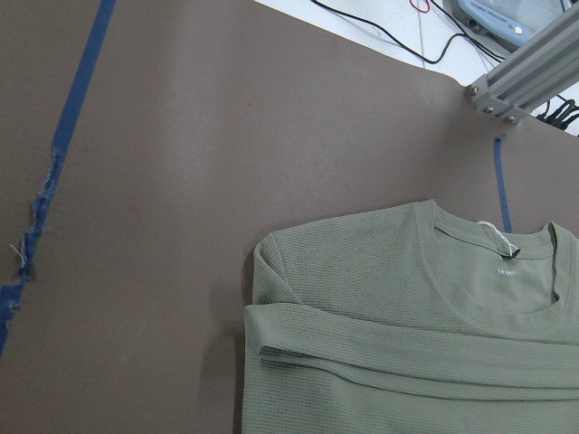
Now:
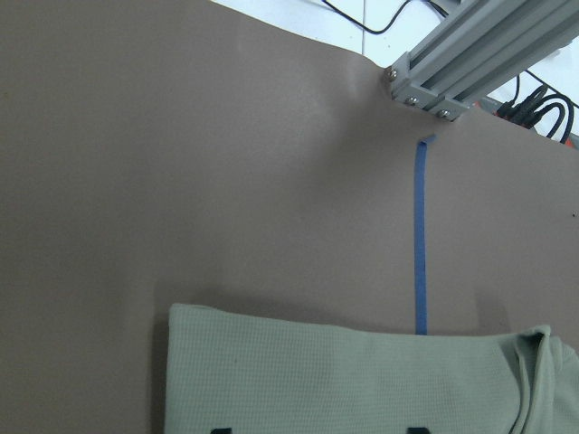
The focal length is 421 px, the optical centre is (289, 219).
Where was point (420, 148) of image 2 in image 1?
[496, 143]
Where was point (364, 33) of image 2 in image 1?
[423, 63]
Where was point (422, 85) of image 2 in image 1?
[497, 97]
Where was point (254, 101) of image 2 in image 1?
[387, 109]
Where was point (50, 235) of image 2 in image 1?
[287, 193]
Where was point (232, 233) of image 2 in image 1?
[388, 198]
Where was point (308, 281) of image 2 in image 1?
[438, 232]
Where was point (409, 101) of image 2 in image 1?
[487, 109]
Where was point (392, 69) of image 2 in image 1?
[472, 86]
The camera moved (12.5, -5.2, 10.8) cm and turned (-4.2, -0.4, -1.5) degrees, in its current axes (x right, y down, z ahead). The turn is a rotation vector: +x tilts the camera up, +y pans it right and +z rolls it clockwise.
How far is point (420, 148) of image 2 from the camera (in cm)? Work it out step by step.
Same point in image 1: (496, 143)
Lens distortion: small
Corrected for the turn = (496, 143) rotated by (4.2, 0.4, 1.5) degrees = (505, 116)
Shift in x = 505 - 420 = 85 px
Pixels from centre = 505 - 289 = 216 px
Depth = (focal length × move right - pixels from centre × move ahead) / shift = (421 × 12.5 - 216 × 10.8) / 85 = (5262.5 - 2332.8) / 85 = 2929.7 / 85 = 34.5 cm
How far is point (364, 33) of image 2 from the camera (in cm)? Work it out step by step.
Same point in image 1: (423, 63)
Lens distortion: small
Corrected for the turn = (423, 63) rotated by (4.2, 0.4, 1.5) degrees = (435, 30)
Shift in x = 435 - 364 = 71 px
Pixels from centre = 435 - 289 = 146 px
Depth = (focal length × move right - pixels from centre × move ahead) / shift = (421 × 12.5 - 146 × 10.8) / 71 = (5262.5 - 1576.8) / 71 = 3685.7 / 71 = 51.9 cm
